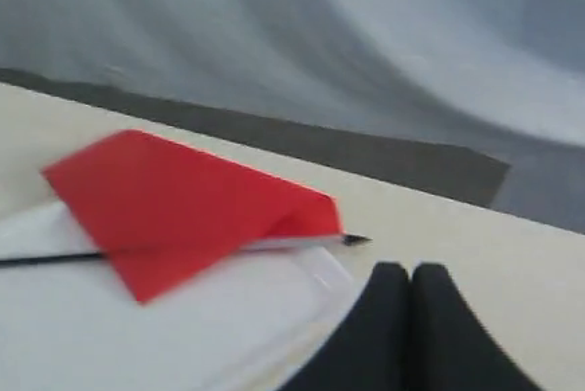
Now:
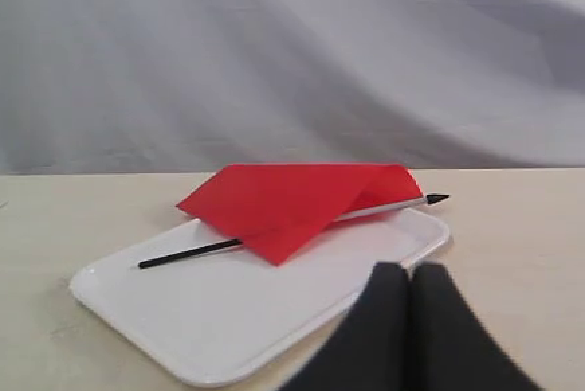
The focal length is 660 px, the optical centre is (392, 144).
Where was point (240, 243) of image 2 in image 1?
[107, 260]
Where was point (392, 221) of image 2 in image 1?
[298, 258]
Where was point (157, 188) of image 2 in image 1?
[22, 122]
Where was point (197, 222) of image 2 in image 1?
[62, 209]
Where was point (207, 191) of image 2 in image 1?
[86, 162]
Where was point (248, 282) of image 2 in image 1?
[107, 332]
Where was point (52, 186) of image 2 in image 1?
out of view
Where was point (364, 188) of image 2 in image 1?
[277, 217]
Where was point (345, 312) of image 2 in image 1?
out of view
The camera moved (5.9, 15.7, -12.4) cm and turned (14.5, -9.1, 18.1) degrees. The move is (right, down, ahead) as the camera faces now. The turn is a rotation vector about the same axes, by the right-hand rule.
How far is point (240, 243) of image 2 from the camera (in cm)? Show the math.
In image 1: (107, 260)
Lens distortion: small
With the camera's turn undone = (107, 260) rotated by (-14.5, 9.1, -18.1) degrees = (281, 504)
Shift in y = 504 - 243 = 261 px
Pixels from centre = 504 - 144 = 360 px
Depth = (focal length * move down - pixels from centre * move ahead) / shift = (660 * 15.7 - 360 * (-12.4)) / 261 = (10362 - (-4464)) / 261 = 14826 / 261 = 56.8 cm
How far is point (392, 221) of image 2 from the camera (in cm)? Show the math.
In image 1: (298, 258)
Lens distortion: small
With the camera's turn undone = (298, 258) rotated by (-14.5, 9.1, -18.1) degrees = (470, 447)
Shift in y = 447 - 221 = 226 px
Pixels from centre = 447 - 144 = 303 px
Depth = (focal length * move down - pixels from centre * move ahead) / shift = (660 * 15.7 - 303 * (-12.4)) / 226 = (10362 - (-3757.2)) / 226 = 14119.2 / 226 = 62.5 cm
